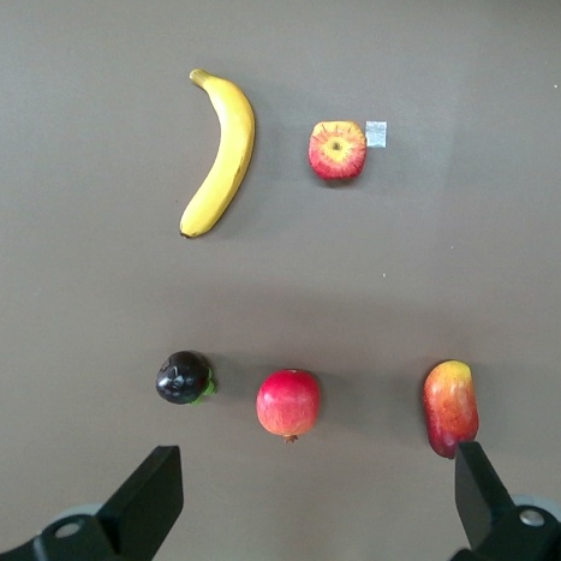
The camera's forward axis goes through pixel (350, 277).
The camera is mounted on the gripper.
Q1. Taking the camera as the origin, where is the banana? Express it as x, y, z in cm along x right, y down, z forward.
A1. (-16.1, -8.5, 52.9)

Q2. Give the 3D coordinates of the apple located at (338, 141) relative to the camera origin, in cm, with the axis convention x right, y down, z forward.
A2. (-1.4, -14.7, 50.0)

